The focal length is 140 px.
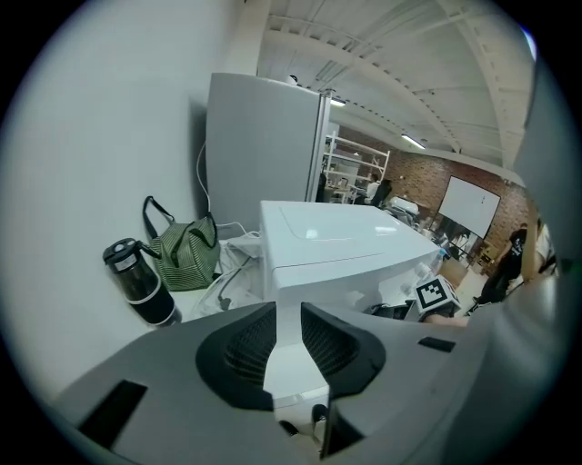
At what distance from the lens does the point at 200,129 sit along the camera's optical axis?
53.3 cm

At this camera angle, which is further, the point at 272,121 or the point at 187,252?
the point at 272,121

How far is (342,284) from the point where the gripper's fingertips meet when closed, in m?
0.085

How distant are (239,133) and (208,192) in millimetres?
314

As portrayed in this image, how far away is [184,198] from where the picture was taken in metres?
0.502

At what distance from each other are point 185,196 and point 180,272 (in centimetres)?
35.6

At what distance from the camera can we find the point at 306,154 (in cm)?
65.8

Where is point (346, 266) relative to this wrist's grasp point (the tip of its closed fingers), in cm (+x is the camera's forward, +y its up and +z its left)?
(6.4, 0.4, -6.6)

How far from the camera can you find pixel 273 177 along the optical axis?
659 mm

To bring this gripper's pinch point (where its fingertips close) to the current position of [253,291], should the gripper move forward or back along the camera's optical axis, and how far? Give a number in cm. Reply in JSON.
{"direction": "forward", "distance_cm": 27.2}

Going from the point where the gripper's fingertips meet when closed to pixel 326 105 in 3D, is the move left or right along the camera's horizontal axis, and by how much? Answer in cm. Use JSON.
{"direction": "right", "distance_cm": 16.9}

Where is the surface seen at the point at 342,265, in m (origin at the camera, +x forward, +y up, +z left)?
(0.176, -0.049, -0.069)

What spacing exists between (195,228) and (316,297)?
40.4cm

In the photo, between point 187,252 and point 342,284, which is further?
point 187,252

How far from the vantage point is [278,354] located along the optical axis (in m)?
0.242

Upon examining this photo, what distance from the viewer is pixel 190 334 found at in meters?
0.048

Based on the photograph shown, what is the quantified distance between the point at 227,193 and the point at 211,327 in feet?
2.186

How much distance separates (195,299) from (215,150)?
609 mm

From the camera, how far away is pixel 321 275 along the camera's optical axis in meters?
0.158

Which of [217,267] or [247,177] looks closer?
[217,267]

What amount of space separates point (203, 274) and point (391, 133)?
5.257m

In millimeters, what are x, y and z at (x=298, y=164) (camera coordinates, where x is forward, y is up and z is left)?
(669, 335, -39)

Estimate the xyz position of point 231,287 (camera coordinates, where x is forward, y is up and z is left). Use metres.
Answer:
(0.385, -0.178, 0.184)

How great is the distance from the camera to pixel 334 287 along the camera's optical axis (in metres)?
0.166

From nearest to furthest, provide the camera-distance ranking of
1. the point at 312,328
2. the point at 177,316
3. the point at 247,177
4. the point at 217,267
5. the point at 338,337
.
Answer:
the point at 338,337, the point at 312,328, the point at 177,316, the point at 217,267, the point at 247,177

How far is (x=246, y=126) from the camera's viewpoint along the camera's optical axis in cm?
52.8

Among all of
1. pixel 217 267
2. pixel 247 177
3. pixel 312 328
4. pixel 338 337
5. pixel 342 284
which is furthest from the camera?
pixel 247 177
